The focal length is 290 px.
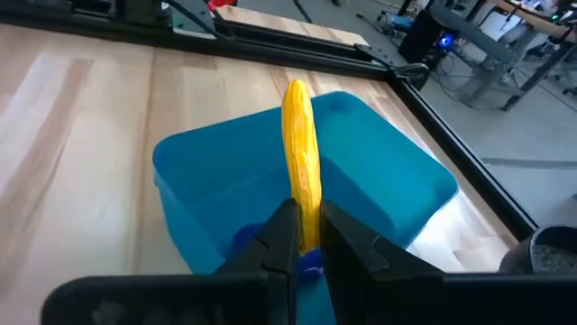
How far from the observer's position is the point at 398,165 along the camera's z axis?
0.247m

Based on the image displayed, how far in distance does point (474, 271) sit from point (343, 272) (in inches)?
9.34

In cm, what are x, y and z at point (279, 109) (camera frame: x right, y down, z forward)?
(-0.5, -3.7, 21.5)

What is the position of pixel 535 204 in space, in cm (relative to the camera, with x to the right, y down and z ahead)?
(173.0, 30.4, 201.7)

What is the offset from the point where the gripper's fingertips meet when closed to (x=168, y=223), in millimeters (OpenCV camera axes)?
(-86, 21, 76)

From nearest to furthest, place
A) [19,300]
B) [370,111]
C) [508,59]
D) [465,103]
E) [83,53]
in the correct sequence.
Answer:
1. [19,300]
2. [370,111]
3. [83,53]
4. [508,59]
5. [465,103]

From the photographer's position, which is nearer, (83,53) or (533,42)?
(83,53)

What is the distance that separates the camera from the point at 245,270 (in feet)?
0.193

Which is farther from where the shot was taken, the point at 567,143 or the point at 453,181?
the point at 567,143

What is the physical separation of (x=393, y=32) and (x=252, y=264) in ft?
13.730

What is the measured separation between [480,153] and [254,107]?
2.509 meters

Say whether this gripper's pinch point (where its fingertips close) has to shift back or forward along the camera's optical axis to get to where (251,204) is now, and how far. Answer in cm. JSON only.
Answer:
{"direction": "forward", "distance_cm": 11.9}

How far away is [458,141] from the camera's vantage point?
0.370 m

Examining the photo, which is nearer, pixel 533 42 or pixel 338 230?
pixel 338 230

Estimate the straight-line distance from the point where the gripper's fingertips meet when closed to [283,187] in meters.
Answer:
0.141

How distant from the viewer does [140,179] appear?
215mm

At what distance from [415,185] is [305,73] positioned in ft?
0.767

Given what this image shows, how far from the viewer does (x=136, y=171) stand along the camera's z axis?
21.9 cm

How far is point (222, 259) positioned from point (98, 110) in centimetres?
20.2

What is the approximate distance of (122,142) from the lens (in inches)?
9.15

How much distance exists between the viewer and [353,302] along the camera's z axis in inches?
2.78

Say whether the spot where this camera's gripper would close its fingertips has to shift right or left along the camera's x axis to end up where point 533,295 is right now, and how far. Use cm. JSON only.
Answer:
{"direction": "right", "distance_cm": 1.9}

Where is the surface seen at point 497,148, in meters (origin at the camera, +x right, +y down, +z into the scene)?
(1.754, -0.102, 2.417)

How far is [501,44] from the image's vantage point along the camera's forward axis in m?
2.727

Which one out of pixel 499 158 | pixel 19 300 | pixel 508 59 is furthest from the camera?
pixel 508 59

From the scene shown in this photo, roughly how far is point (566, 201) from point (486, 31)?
194.6 cm

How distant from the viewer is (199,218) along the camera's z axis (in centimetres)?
20.6
